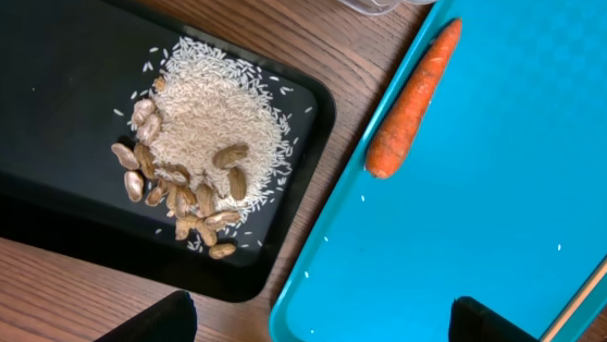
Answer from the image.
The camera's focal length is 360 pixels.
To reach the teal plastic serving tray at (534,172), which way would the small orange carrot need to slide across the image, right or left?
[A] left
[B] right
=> [B] right
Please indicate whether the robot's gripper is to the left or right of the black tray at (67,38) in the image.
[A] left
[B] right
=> [B] right
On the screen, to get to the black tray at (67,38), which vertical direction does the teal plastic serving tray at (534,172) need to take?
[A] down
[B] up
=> [B] up
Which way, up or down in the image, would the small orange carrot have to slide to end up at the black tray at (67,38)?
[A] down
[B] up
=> [B] up
